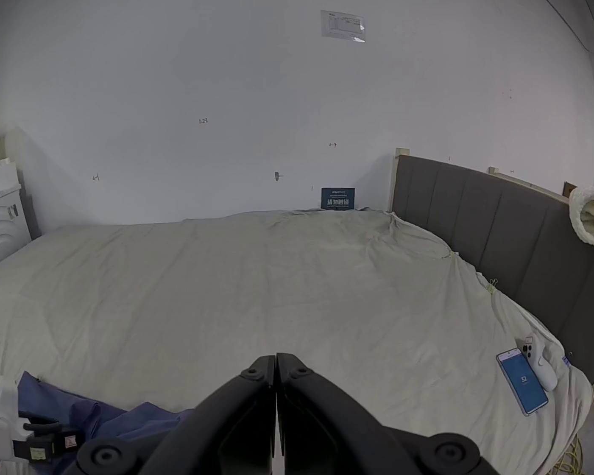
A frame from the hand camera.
### What's the camera's distance to pixel column 420, row 116 in cm? Return JSON.
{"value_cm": 111}

### Identify the one closer to the camera: pixel column 331, row 403 or pixel column 425, row 69. Return JSON.
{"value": "pixel column 331, row 403"}

### If I'm looking through this camera, how far away is pixel column 212, row 201 in cm? Return JSON.
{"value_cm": 114}

### What's the range from the camera to pixel column 246, row 168 in cm? Return JSON.
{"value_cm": 111}

